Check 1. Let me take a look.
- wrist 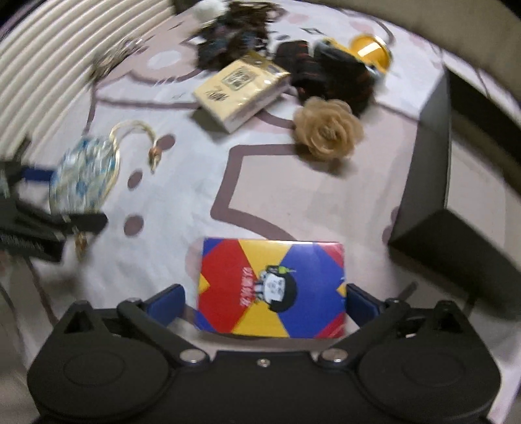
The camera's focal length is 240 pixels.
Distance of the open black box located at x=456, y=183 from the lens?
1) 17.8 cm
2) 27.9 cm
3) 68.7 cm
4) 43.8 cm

1

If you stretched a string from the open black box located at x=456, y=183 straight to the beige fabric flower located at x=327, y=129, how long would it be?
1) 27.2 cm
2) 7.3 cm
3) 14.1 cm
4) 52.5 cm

3

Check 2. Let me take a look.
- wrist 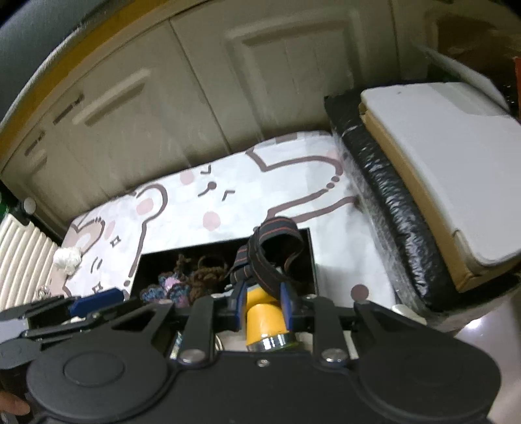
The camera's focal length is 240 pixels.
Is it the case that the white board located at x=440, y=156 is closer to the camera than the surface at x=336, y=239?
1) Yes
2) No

1

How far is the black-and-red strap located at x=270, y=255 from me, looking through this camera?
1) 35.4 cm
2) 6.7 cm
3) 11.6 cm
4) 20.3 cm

4

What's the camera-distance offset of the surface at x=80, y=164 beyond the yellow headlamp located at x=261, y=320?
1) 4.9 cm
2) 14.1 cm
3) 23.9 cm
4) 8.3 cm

3

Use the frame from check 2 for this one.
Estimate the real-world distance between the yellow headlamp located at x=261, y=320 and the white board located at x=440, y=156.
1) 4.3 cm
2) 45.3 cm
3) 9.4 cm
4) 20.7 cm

4

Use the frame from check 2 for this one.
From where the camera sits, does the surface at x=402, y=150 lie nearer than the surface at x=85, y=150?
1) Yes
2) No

1

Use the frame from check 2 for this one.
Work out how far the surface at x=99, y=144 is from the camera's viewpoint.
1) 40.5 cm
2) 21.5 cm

1

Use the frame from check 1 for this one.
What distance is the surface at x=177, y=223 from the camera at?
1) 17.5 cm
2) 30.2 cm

1

